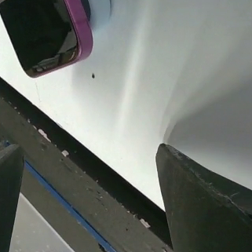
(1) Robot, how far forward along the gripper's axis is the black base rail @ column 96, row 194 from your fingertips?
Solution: approx. 0.5 in
